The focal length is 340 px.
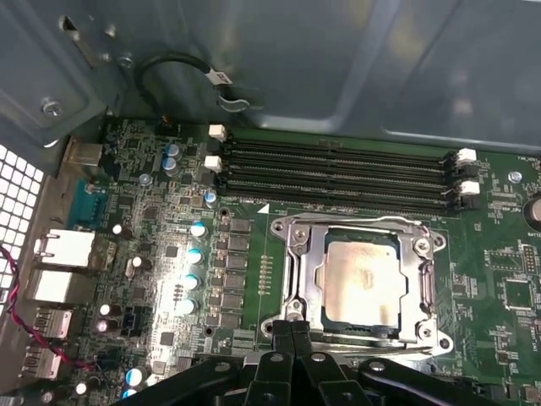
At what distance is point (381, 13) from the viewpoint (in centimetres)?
12.9

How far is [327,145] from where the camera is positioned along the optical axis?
21.0 cm

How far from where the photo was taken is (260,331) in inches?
7.01

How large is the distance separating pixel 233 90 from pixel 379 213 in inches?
4.34

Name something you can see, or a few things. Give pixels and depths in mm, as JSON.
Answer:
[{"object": "cpu cover", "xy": [423, 283], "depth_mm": 183}]

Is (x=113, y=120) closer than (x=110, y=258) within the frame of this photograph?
No

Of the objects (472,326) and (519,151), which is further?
(519,151)

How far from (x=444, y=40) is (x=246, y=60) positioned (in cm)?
8.7

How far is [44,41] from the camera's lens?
118 millimetres

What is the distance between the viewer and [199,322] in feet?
0.586

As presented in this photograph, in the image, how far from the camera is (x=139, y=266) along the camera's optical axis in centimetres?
17.6

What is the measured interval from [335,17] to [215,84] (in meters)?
0.072

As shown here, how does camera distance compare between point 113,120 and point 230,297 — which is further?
point 113,120

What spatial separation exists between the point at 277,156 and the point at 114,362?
0.143 metres

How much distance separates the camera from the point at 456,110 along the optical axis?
7.14 inches

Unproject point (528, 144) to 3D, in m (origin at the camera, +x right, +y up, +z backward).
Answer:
(0.161, 0.039, -0.206)

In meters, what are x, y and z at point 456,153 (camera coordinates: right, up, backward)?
(0.111, 0.031, -0.197)

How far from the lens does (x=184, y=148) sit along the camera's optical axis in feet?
0.685
